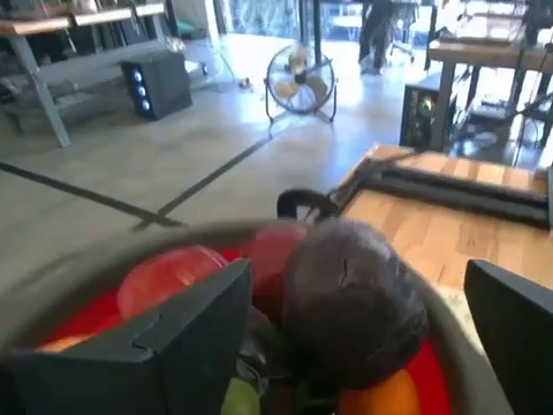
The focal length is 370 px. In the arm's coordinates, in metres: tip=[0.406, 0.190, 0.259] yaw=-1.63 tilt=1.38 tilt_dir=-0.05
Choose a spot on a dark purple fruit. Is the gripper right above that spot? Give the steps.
Dark purple fruit: pixel (353, 302)
Spot straight below the gripper: (365, 342)
Error right in the picture ≈ -0.004 m
Error up in the picture ≈ 0.008 m
Picture right, in the arm's axes = (cos(yaw), sin(yaw)) = (cos(-1.63), sin(-1.63)) = (-0.059, -0.998)
Picture up, in the arm's axes = (-sin(yaw), cos(yaw)) = (0.998, -0.059)
Move = error right * picture right + error up * picture up = -0.004 * (-0.059, -0.998) + 0.008 * (0.998, -0.059) = (0.008, 0.004) m
Target = tip + move = (0.406, 0.190) + (0.008, 0.004) = (0.414, 0.194) m
Length of the move = sqrt(0.008^2 + 0.004^2) = 0.009 m
Lined up (within 0.02 m)? 0.009 < 0.02, so yes
